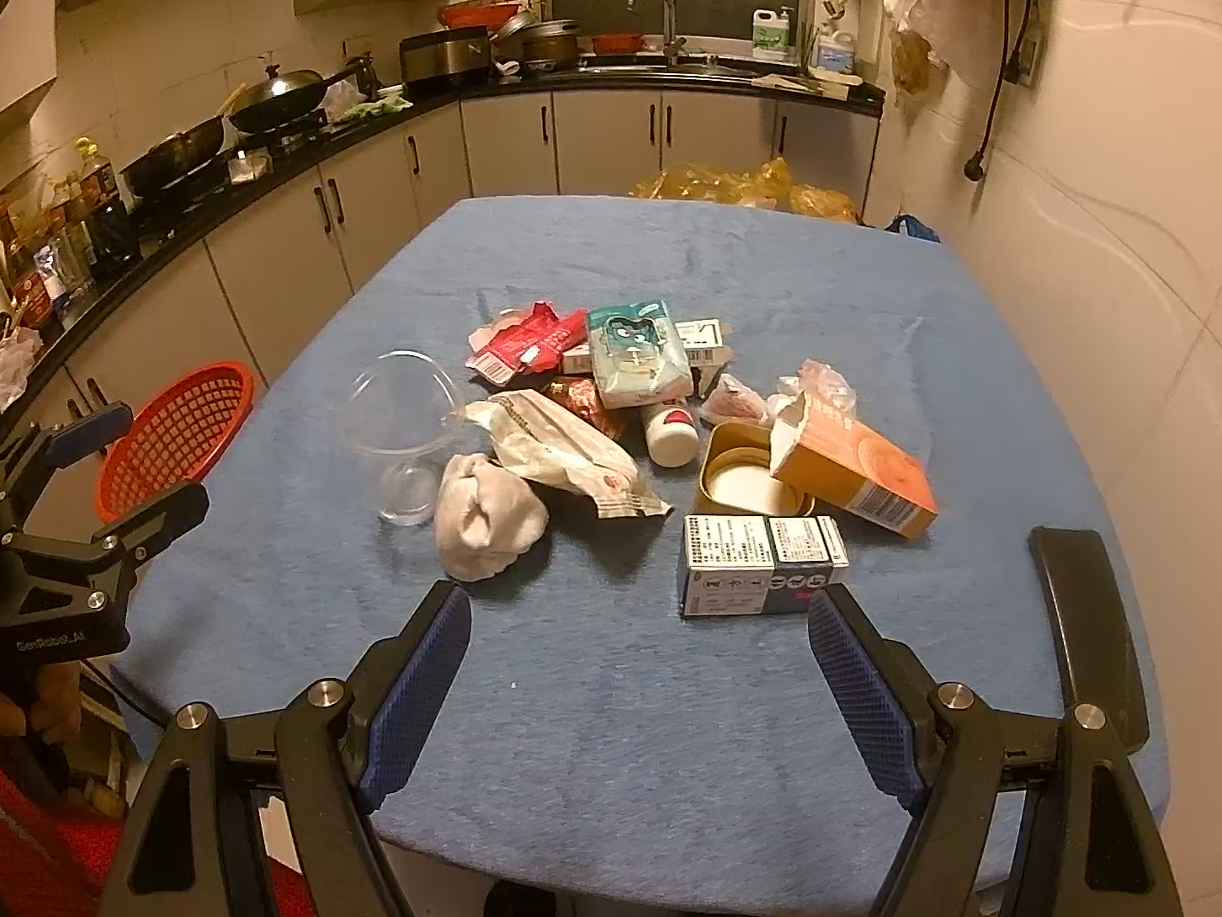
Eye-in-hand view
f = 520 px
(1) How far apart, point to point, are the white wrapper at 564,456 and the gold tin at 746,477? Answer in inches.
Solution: About 4.1 inches
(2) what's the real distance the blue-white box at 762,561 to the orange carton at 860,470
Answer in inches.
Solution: About 3.1 inches
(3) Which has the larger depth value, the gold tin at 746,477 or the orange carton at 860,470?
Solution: The gold tin
